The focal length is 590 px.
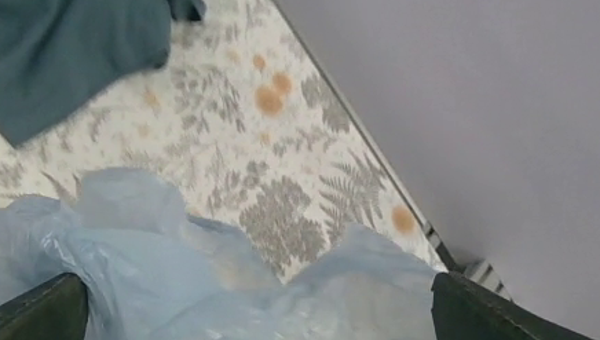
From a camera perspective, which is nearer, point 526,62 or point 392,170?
point 526,62

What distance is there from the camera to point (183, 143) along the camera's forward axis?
62.1cm

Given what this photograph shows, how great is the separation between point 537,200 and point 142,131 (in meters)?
0.508

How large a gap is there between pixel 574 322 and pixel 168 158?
0.600 metres

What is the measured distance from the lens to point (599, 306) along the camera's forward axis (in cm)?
79.0

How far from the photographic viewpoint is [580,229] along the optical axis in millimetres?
763

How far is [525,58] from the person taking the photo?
71.8 cm

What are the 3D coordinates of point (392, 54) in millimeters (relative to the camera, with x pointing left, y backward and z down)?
(-124, -815, -155)

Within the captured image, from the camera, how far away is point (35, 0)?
1.771ft

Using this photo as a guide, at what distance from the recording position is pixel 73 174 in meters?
0.533

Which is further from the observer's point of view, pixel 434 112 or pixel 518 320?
pixel 434 112

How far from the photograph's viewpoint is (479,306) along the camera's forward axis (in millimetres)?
120

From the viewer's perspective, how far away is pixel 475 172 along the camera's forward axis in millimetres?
816

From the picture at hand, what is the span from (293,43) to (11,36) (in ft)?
1.203

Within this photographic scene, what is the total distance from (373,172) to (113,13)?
38.4 centimetres

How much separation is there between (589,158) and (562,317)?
244 mm

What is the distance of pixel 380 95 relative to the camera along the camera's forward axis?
2.796 feet

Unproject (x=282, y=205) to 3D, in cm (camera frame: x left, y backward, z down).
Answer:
(2.0, -67.1, 4.1)

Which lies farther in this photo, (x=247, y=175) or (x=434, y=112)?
(x=434, y=112)

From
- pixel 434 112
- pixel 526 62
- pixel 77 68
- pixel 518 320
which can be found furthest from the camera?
pixel 434 112

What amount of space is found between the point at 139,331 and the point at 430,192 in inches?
29.56

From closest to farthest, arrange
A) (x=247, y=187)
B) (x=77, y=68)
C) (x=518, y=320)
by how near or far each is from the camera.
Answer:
(x=518, y=320) < (x=77, y=68) < (x=247, y=187)

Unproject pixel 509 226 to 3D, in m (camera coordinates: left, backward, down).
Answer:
(-0.285, -0.817, 0.078)
